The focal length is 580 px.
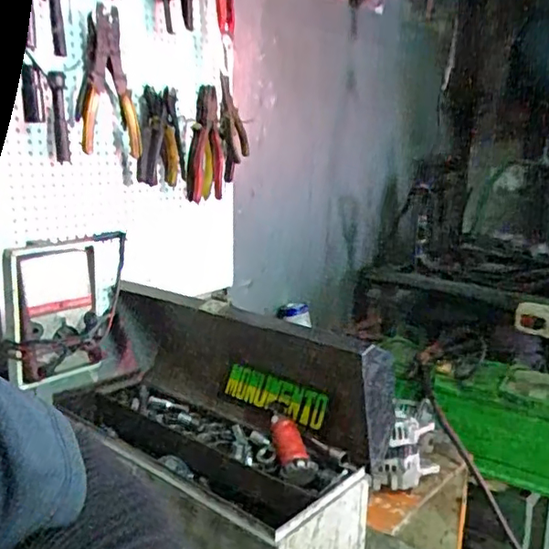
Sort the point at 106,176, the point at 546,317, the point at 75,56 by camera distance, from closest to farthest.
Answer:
the point at 75,56, the point at 106,176, the point at 546,317

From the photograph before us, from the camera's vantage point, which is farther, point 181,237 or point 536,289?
point 536,289

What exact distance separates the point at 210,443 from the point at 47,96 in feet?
1.801

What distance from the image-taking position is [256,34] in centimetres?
122.2

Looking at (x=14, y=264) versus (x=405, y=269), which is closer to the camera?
(x=14, y=264)

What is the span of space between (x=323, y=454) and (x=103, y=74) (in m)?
0.651

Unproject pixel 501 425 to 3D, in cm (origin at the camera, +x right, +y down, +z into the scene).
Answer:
(48.3, 32.1, 123.9)

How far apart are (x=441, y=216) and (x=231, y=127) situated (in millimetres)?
711

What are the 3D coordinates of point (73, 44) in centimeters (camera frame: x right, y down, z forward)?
(-29.8, -34.1, 86.8)

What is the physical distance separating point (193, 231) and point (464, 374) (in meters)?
0.680

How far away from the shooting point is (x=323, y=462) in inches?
30.96

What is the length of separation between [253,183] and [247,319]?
1.948 feet

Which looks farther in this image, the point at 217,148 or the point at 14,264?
the point at 217,148

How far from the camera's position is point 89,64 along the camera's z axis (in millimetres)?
891

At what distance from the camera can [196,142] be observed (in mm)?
1055

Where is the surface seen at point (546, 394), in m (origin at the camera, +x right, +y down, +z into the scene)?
(0.578, 0.254, 1.234)

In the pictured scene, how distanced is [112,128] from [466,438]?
98.1 centimetres

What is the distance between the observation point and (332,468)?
777 millimetres

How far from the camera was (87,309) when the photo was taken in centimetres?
78.0

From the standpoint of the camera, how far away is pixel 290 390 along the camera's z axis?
2.841 ft

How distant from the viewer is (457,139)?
1.481 metres

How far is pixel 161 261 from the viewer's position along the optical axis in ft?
3.423

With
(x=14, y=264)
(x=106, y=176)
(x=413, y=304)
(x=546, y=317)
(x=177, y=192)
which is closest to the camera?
(x=14, y=264)
